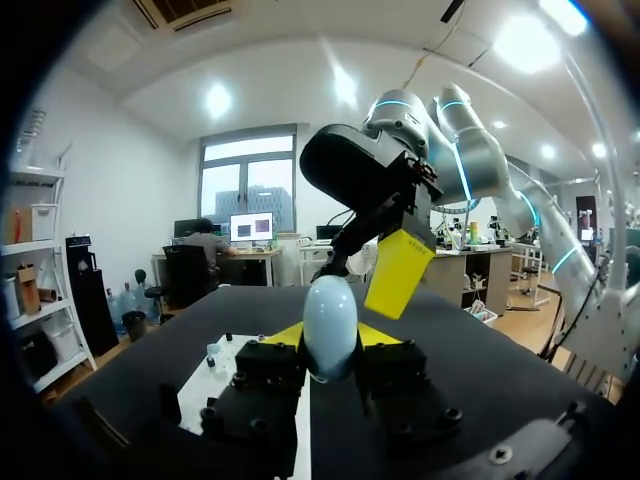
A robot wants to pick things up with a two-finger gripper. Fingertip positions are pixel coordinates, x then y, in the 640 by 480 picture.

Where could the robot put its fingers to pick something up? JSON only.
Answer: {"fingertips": [[194, 362], [235, 356]]}

